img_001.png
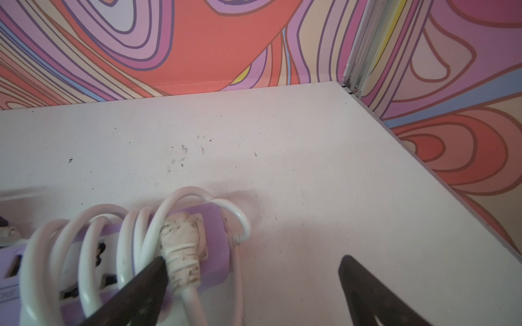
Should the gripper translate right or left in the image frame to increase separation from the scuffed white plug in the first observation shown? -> right
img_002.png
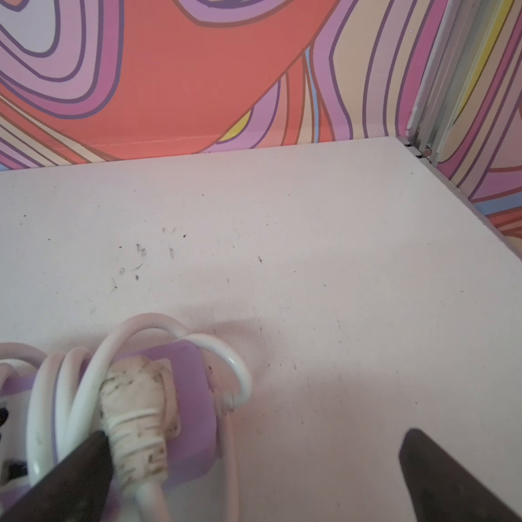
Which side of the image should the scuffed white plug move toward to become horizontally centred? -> right
